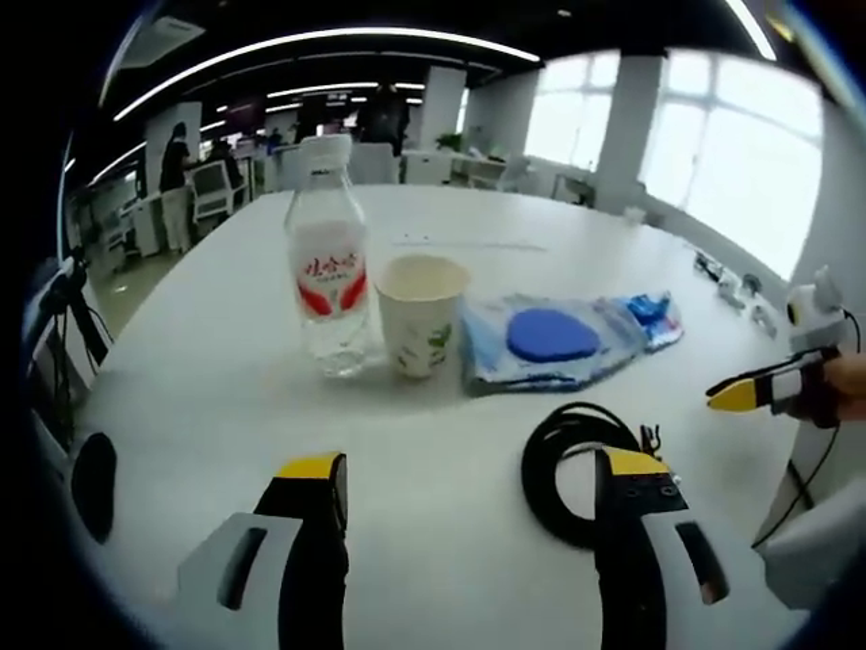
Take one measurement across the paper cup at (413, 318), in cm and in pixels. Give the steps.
True span ≈ 9.7 cm
Opposite edges: (400, 374), (429, 255)
Span in pixels = √((429 - 400)² + (374 - 255)²) = 122 px
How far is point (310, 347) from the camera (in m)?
0.197
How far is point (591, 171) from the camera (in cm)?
267.8
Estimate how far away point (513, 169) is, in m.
2.639
